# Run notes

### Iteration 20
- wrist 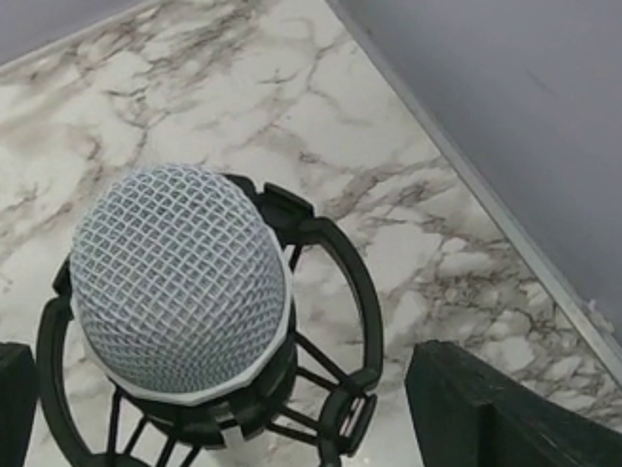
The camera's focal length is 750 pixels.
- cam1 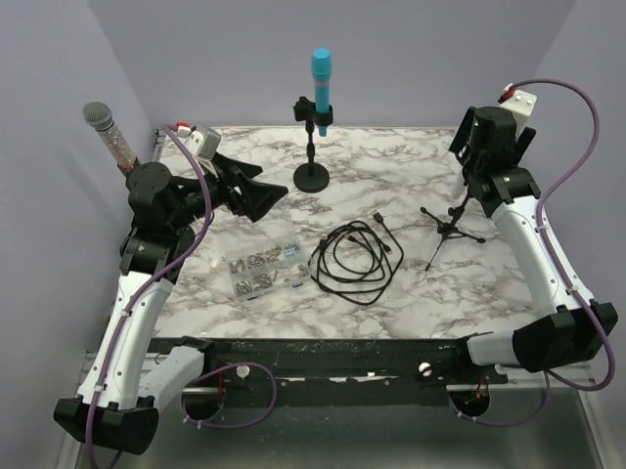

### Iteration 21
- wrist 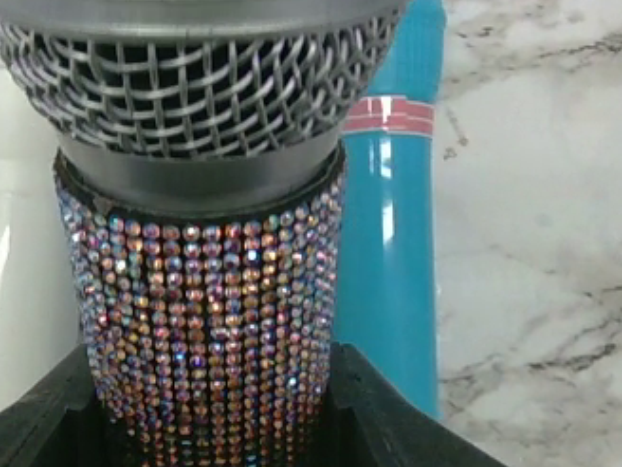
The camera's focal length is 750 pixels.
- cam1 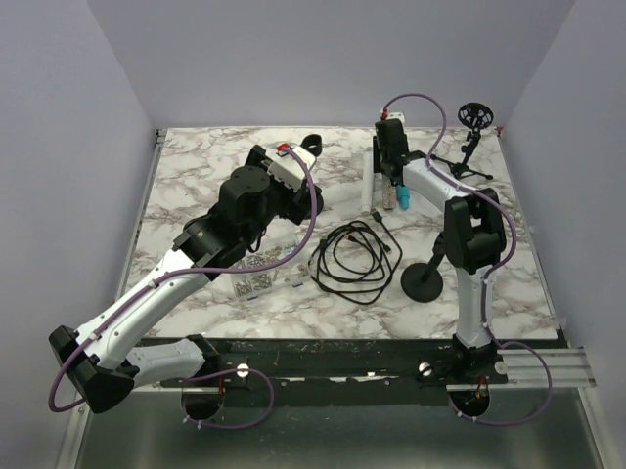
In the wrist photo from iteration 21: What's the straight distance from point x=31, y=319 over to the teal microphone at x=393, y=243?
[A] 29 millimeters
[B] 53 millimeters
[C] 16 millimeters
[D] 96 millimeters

D


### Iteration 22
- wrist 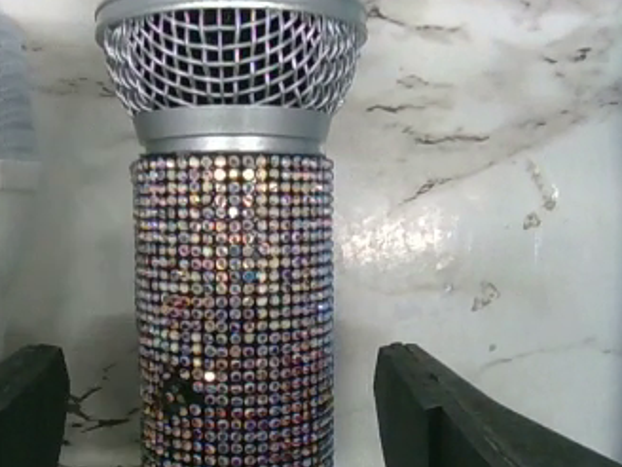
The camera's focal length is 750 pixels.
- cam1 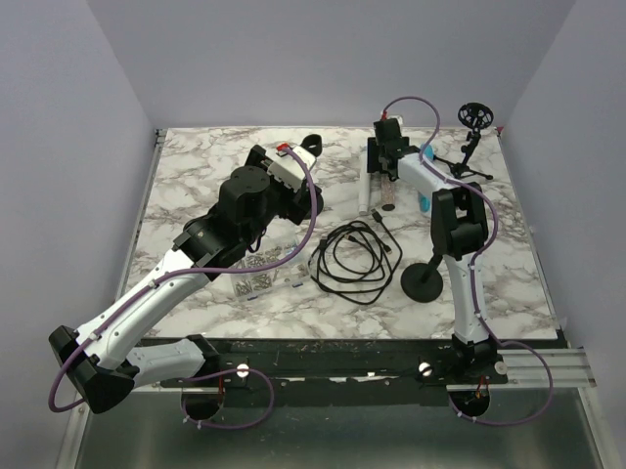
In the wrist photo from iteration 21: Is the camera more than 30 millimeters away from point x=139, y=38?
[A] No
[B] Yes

B

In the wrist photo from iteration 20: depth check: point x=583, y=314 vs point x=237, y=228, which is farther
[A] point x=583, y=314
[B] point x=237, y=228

A

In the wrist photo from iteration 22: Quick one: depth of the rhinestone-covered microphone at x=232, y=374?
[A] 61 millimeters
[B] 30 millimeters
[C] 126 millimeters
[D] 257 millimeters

C

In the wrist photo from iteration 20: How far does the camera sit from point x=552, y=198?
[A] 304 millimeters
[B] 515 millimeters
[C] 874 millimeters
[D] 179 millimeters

B

